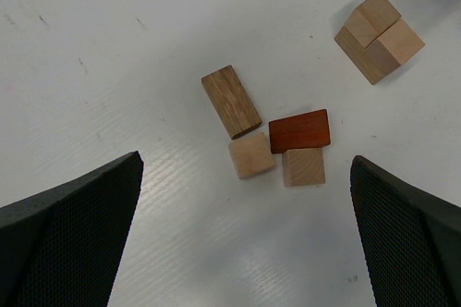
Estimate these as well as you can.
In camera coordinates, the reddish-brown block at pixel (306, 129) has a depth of 0.302 m.
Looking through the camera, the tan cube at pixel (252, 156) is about 0.292 m away.
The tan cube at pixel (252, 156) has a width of 0.031 m.
